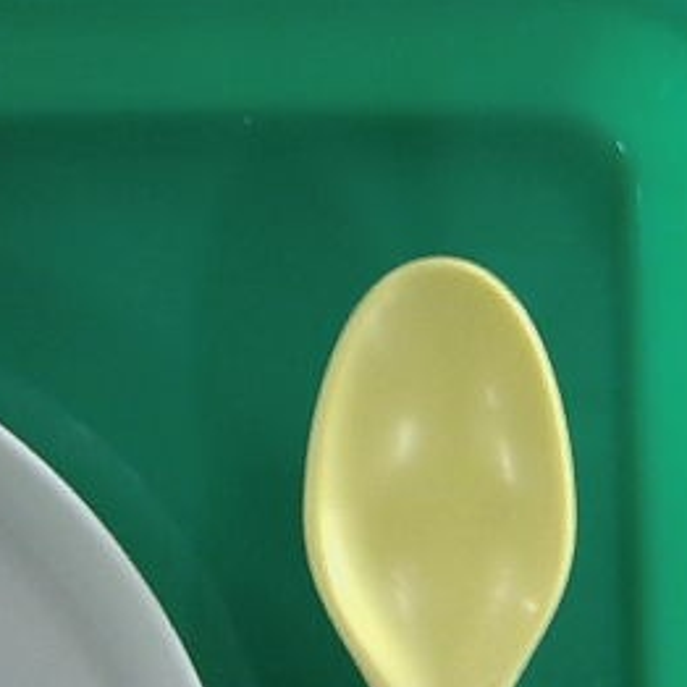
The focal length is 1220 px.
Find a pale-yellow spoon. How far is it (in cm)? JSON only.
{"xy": [439, 504], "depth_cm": 16.3}
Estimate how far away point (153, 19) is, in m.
0.17
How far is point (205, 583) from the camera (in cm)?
18.9
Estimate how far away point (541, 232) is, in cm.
19.4
